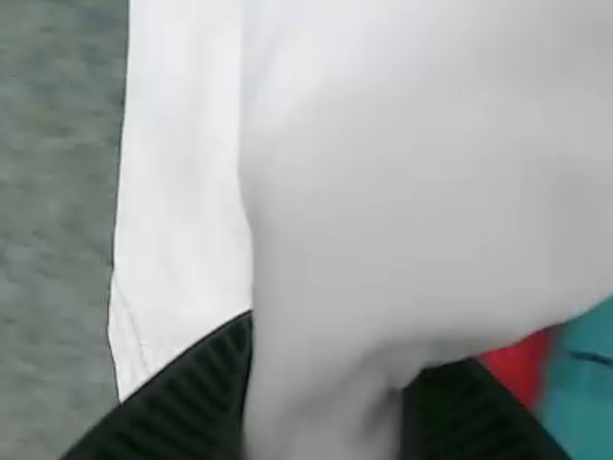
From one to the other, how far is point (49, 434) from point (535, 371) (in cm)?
16.4

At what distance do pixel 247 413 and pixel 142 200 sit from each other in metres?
0.14

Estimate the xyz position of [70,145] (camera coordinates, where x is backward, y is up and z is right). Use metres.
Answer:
(-0.236, 0.026, -0.073)

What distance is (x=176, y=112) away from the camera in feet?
0.74

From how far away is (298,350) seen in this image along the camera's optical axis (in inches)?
4.67

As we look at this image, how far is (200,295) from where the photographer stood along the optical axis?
23.9cm

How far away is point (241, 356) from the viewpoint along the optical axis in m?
0.12

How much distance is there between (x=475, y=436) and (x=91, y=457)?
4.9cm

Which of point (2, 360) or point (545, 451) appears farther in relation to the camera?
point (2, 360)

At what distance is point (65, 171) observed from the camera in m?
0.24

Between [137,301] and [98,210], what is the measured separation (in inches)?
1.24

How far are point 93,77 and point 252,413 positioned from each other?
0.492 feet

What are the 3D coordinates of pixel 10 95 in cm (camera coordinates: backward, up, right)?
(-23.4, 4.2, -9.0)

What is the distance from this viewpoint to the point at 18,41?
0.23 m

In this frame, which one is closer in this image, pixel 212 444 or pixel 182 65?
pixel 212 444

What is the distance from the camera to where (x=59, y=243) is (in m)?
0.24

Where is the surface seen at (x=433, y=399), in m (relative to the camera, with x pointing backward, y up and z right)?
(-0.106, -0.025, 0.018)

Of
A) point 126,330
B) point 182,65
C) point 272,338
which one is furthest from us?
point 126,330

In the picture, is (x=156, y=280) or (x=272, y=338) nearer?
(x=272, y=338)

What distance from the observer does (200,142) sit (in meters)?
0.23

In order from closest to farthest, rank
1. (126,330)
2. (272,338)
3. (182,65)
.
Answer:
(272,338), (182,65), (126,330)

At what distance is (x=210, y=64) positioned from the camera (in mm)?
220

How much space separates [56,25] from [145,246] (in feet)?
0.24
